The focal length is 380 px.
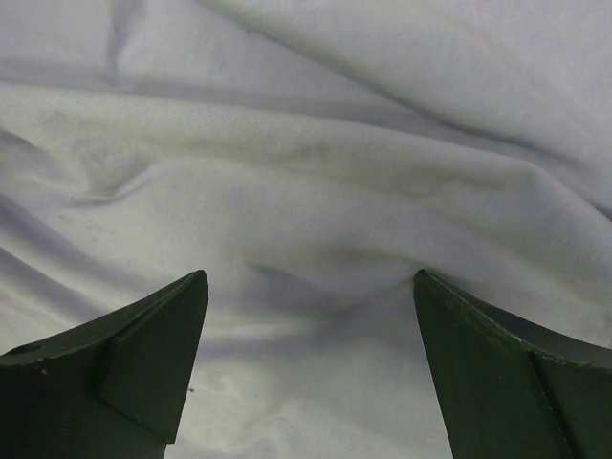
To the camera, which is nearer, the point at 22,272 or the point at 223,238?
the point at 223,238

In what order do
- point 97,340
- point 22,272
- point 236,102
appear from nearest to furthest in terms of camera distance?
point 97,340 → point 236,102 → point 22,272

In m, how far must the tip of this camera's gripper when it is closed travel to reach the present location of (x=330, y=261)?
0.017

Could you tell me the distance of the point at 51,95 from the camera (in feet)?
0.579

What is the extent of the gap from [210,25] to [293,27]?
0.036 m

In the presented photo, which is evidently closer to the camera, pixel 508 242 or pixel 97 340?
pixel 97 340

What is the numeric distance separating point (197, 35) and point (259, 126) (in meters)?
0.046

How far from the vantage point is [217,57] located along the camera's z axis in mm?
156

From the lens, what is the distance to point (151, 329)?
0.321 feet

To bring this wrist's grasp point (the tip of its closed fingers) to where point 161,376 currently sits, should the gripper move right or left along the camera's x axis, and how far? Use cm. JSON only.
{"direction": "left", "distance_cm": 4.1}

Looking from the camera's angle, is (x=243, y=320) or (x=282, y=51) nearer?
(x=282, y=51)

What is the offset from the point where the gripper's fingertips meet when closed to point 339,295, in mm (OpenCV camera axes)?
(13, 8, 15)

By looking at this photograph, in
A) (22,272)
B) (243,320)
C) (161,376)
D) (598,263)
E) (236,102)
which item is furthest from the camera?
(22,272)

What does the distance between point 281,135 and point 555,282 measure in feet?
0.395

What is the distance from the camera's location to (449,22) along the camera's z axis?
13.0 centimetres

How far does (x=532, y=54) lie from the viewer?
0.126m

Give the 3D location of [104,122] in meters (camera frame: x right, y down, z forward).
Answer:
(-0.100, -0.054, 0.178)

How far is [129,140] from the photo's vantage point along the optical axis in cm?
17.6

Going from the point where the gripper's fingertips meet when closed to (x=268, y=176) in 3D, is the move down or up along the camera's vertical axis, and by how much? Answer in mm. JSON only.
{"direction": "up", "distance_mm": 43}

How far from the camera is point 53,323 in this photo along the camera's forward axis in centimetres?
21.7

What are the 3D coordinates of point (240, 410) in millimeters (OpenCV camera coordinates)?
(-38, 91, 193)

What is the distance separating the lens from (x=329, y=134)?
14.8 cm

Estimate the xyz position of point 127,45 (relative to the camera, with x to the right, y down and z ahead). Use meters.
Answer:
(-0.083, -0.085, 0.166)

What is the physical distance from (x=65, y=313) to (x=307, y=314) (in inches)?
5.71

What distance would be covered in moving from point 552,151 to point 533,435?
0.327 feet

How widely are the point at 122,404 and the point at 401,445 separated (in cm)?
13.6

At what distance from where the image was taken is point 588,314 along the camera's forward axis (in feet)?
0.456
